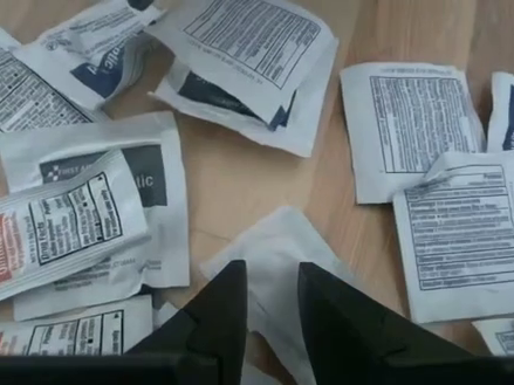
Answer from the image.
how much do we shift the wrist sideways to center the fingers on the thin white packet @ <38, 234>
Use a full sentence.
Lining my fingers up with the thin white packet @ <38, 234> takes a sideways move of 66 millimeters to the left.
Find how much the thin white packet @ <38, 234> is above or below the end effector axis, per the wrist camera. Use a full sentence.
In the eye-in-hand camera, the up/down gap between the gripper's aim and the thin white packet @ <38, 234> is 13 millimeters up.
